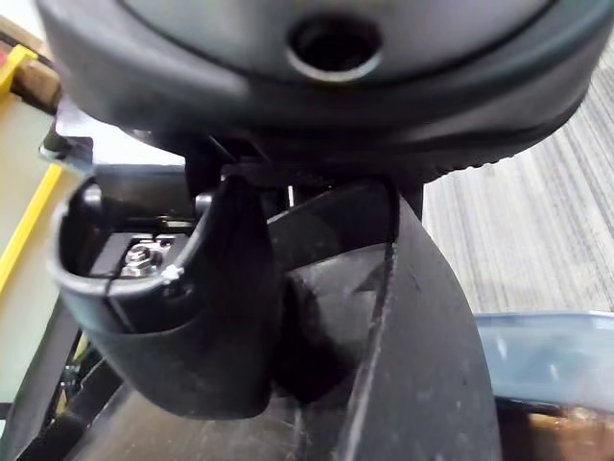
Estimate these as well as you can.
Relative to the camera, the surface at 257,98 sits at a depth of 4.8 centimeters.
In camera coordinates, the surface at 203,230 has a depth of 5.2 centimeters.
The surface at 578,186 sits 50.8 centimeters from the camera.
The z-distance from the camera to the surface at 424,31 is 4.2 centimeters.
